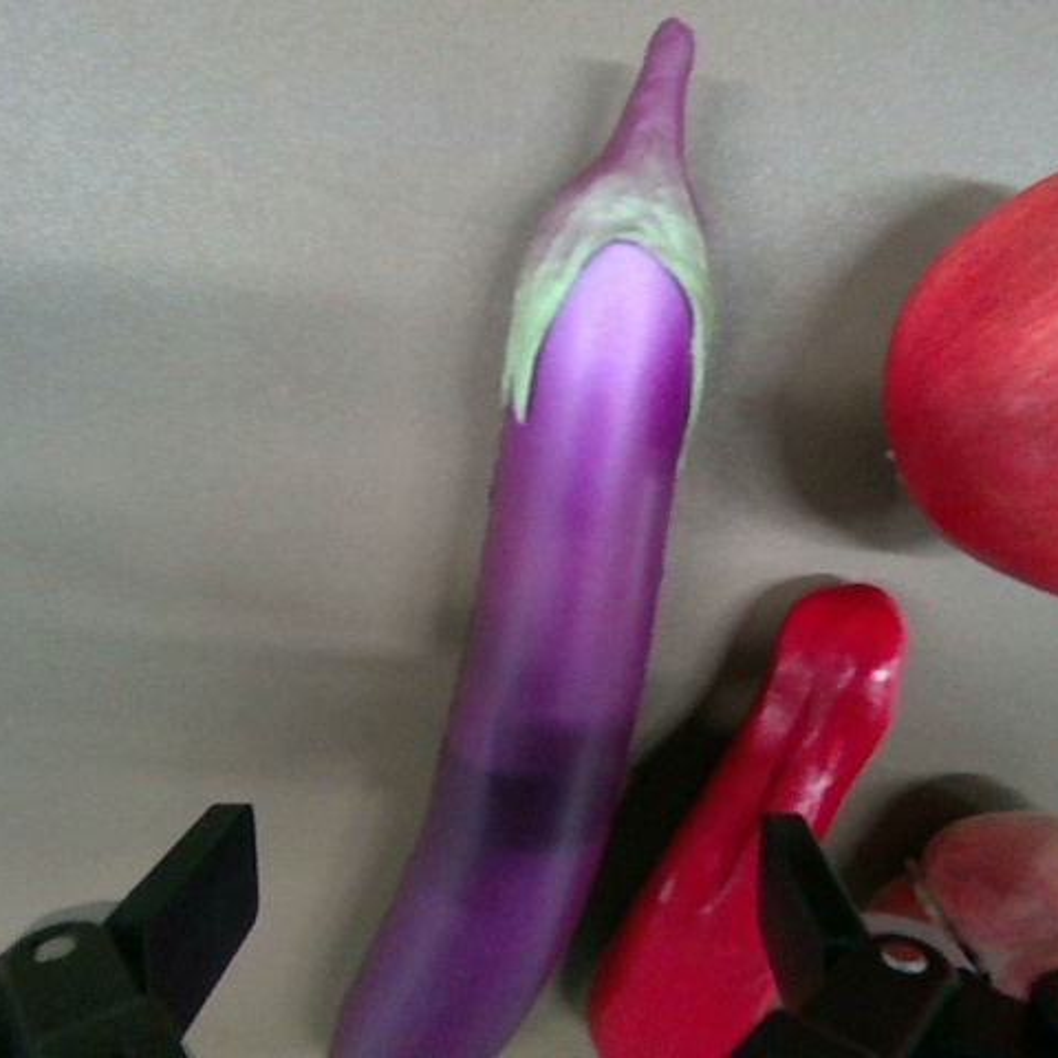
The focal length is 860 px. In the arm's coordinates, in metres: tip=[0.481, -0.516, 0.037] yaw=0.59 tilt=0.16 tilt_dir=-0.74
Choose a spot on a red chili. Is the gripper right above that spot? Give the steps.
Red chili: at (679, 990)
Where the gripper would land: (509, 838)
Offset right in the image ≈ 0.036 m
Offset up in the image ≈ -0.045 m
Image right, in the arm's axes = (cos(yaw), sin(yaw)) = (cos(0.59), sin(0.59)) = (0.831, 0.556)
Image up, in the arm's axes = (-sin(yaw), cos(yaw)) = (-0.556, 0.831)
Move = offset right × image right + offset up × image up = 0.036 × (0.831, 0.556) + (-0.045) × (-0.556, 0.831) = (0.055, -0.017) m
New position = tip + move = (0.481, -0.516) + (0.055, -0.017) = (0.536, -0.533) m
Length of the move = √(0.055² + (-0.017)²) = 0.058 m
Lined up (within 0.02 m)? 0.058 ≥ 0.02, so no
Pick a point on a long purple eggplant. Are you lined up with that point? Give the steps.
Long purple eggplant: at (602, 384)
Where the gripper would land: (509, 838)
Offset right in the image ≈ 0.020 m
Offset up in the image ≈ 0.090 m
Image right, in the arm's axes = (cos(yaw), sin(yaw)) = (cos(0.59), sin(0.59)) = (0.831, 0.556)
Image up, in the arm's axes = (-sin(yaw), cos(yaw)) = (-0.556, 0.831)
Move = offset right × image right + offset up × image up = 0.020 × (0.831, 0.556) + 0.090 × (-0.556, 0.831) = (-0.033, 0.086) m
New position = tip + move = (0.481, -0.516) + (-0.033, 0.086) = (0.448, -0.430) m
Length of the move = √((-0.033)² + 0.086²) = 0.092 m
Lined up (within 0.02 m)? 0.092 ≥ 0.02, so no
